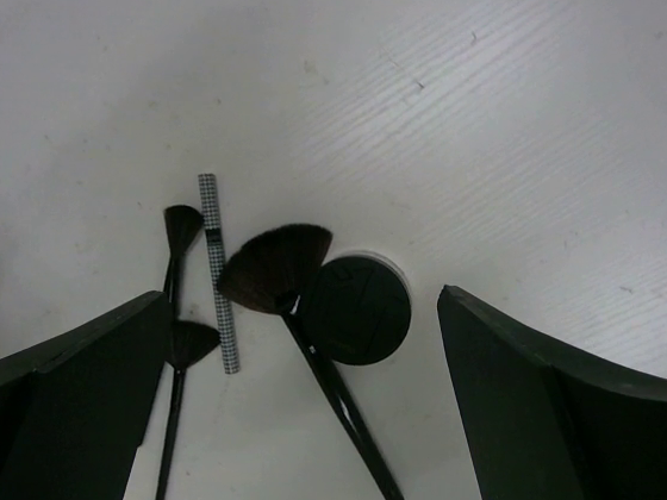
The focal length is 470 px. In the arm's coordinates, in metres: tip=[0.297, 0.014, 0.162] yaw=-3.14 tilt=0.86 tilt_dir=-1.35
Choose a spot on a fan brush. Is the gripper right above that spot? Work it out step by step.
Fan brush: pixel (270, 270)
Where the gripper would land: (361, 264)
Error right in the picture ~ -0.058 m
Error up in the picture ~ -0.005 m
Picture right, in the arm's axes = (cos(yaw), sin(yaw)) = (cos(-3.14), sin(-3.14)) = (-1.000, -0.002)
Picture up, in the arm's axes = (-sin(yaw), cos(yaw)) = (0.002, -1.000)
Move = error right * picture right + error up * picture up = -0.058 * (-1.000, -0.002) + (-0.005) * (0.002, -1.000) = (0.058, 0.005) m
Target = tip + move = (0.297, 0.014) + (0.058, 0.005) = (0.355, 0.019) m
Length of the move = sqrt(0.058**2 + 0.005**2) = 0.058 m
Lined up (within 0.02 m)? 0.058 >= 0.02, so no
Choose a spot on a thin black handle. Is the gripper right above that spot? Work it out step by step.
Thin black handle: pixel (325, 372)
Where the gripper would land: (361, 264)
Error right in the picture ~ -0.026 m
Error up in the picture ~ -0.068 m
Picture right, in the arm's axes = (cos(yaw), sin(yaw)) = (cos(-3.14), sin(-3.14)) = (-1.000, -0.002)
Picture up, in the arm's axes = (-sin(yaw), cos(yaw)) = (0.002, -1.000)
Move = error right * picture right + error up * picture up = -0.026 * (-1.000, -0.002) + (-0.068) * (0.002, -1.000) = (0.026, 0.068) m
Target = tip + move = (0.297, 0.014) + (0.026, 0.068) = (0.323, 0.082) m
Length of the move = sqrt(0.026**2 + 0.068**2) = 0.073 m
Lined up (within 0.02 m)? 0.073 >= 0.02, so no
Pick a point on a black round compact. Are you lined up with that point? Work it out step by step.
Black round compact: pixel (355, 311)
Where the gripper would land: (361, 264)
Error right in the picture ~ -0.004 m
Error up in the picture ~ -0.025 m
Picture right, in the arm's axes = (cos(yaw), sin(yaw)) = (cos(-3.14), sin(-3.14)) = (-1.000, -0.002)
Picture up, in the arm's axes = (-sin(yaw), cos(yaw)) = (0.002, -1.000)
Move = error right * picture right + error up * picture up = -0.004 * (-1.000, -0.002) + (-0.025) * (0.002, -1.000) = (0.004, 0.025) m
Target = tip + move = (0.297, 0.014) + (0.004, 0.025) = (0.301, 0.039) m
Length of the move = sqrt(0.004**2 + 0.025**2) = 0.025 m
Lined up (within 0.02 m)? 0.025 >= 0.02, so no
